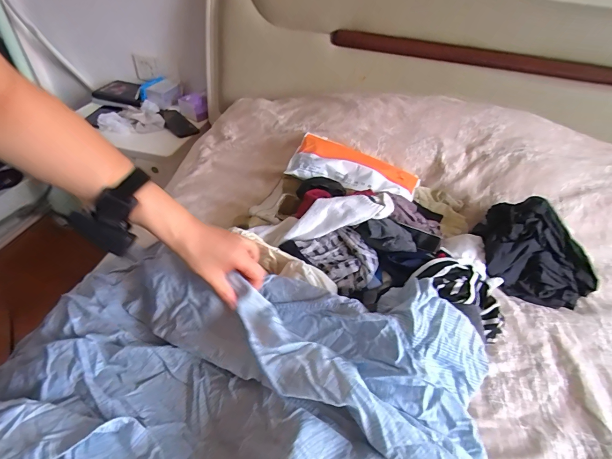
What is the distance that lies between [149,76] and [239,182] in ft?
2.59

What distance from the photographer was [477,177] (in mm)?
702

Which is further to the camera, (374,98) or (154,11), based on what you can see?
(154,11)

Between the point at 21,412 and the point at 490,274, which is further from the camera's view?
the point at 490,274

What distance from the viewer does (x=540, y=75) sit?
2.873 ft

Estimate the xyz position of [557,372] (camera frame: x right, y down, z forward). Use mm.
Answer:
(361, 205, 459)

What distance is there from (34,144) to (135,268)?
248 millimetres

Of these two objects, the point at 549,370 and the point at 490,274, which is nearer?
the point at 549,370

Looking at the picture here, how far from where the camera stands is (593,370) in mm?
466

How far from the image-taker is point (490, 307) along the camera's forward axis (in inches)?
17.90

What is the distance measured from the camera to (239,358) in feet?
1.23

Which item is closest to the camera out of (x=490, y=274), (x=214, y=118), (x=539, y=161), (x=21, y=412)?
(x=21, y=412)

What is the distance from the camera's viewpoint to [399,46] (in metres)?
0.90

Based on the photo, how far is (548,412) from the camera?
0.42 m

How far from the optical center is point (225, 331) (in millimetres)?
395

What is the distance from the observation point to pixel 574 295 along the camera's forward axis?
544mm

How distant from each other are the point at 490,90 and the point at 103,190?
1040mm

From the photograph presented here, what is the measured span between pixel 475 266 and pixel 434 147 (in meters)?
0.33

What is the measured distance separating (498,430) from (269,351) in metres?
0.32

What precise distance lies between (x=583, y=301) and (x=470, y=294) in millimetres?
283

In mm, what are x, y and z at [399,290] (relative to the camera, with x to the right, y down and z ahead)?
(124, 80, 426)

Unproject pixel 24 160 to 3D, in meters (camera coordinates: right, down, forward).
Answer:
(-0.285, -0.070, 0.330)

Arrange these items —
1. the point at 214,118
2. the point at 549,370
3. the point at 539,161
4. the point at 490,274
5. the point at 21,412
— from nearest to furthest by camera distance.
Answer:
the point at 21,412 < the point at 549,370 < the point at 490,274 < the point at 539,161 < the point at 214,118
